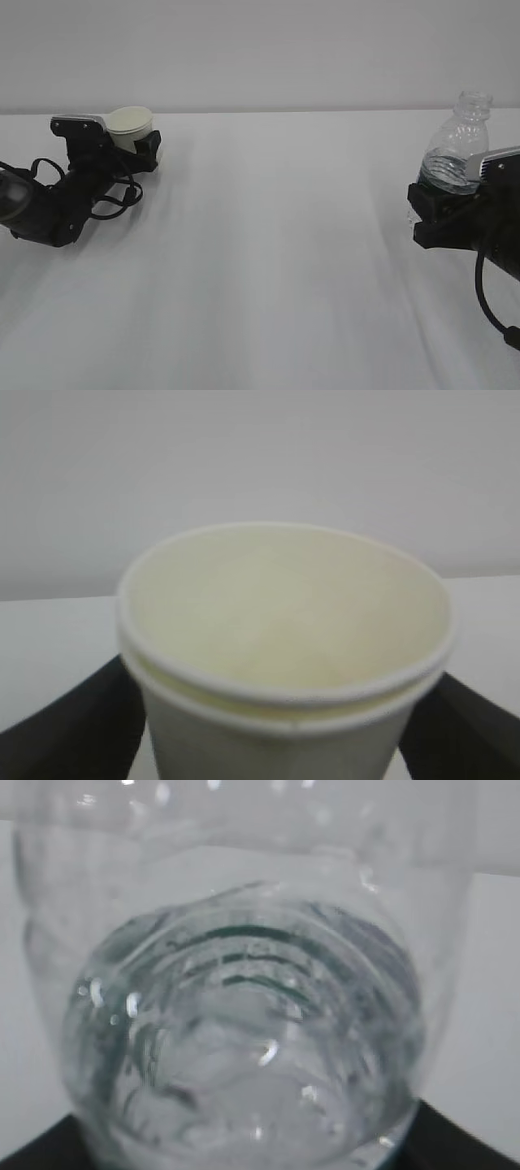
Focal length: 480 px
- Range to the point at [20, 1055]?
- 27.3 centimeters.
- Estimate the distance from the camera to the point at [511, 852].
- 42.7 centimeters.
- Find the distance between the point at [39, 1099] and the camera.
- 25.0 centimeters.
